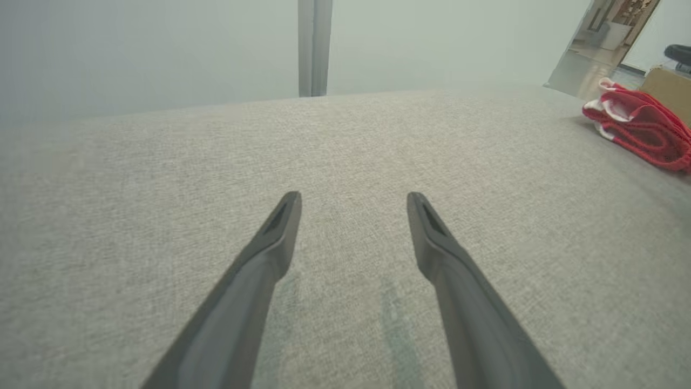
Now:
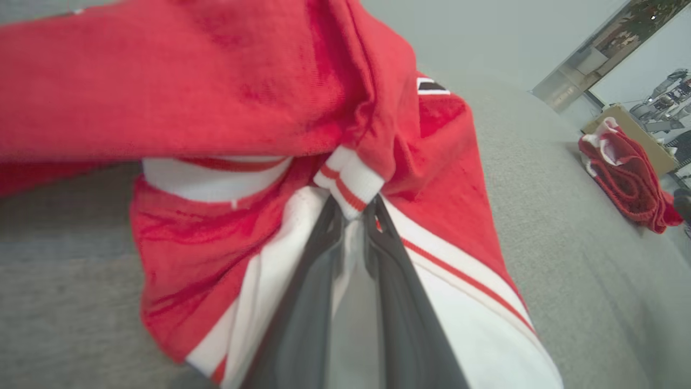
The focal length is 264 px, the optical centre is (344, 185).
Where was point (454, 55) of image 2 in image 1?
[452, 76]
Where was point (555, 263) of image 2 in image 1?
[556, 224]
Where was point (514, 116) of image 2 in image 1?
[505, 108]
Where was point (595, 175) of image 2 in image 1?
[612, 137]
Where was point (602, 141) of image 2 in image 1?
[605, 103]
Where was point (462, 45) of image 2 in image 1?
[456, 64]
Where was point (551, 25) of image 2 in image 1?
[539, 18]
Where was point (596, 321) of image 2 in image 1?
[620, 272]
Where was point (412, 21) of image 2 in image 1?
[400, 60]
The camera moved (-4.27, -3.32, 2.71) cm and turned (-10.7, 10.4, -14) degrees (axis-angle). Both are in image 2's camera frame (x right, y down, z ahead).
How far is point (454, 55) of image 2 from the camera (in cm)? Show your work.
In image 1: (452, 76)
Lens distortion: small
With the camera's turn undone = (452, 76) rotated by (10.7, -10.4, 14) degrees = (436, 49)
Disparity in x = 436 − 454 = -18 px
Pixels from centre = 436 − 344 = 92 px
Depth = (focal length × move right − pixels from centre × move ahead) / disparity = (264 × (-4.27) − 92 × 2.71) / (-18) = (-1127.28 − 249.32) / (-18) = -1376.6 / (-18) = 76.5 cm
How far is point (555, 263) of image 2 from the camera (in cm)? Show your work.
In image 1: (556, 224)
Lens distortion: small
With the camera's turn undone = (556, 224) rotated by (10.7, -10.4, 14) degrees = (475, 211)
Disparity in x = 475 − 555 = -80 px
Pixels from centre = 475 − 344 = 131 px
Depth = (focal length × move right − pixels from centre × move ahead) / disparity = (264 × (-4.27) − 131 × 2.71) / (-80) = (-1127.28 − 355.01) / (-80) = -1482.29 / (-80) = 18.5 cm
